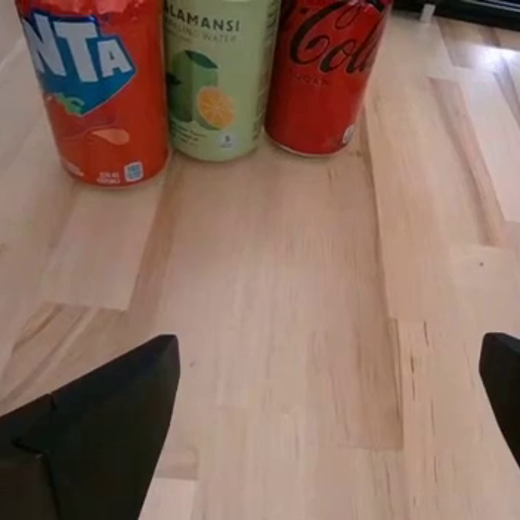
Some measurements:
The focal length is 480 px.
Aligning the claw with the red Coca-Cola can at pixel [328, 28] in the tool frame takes 1 centimetre right and 9 centimetres up.
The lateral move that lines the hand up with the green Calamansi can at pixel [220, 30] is 5 centimetres left.
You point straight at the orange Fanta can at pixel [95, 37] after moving 10 centimetres left and 8 centimetres up.
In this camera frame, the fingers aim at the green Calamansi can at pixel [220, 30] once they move up.
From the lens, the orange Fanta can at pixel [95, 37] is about 21 centimetres away.
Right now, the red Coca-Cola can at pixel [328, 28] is 22 centimetres from the gripper tips.
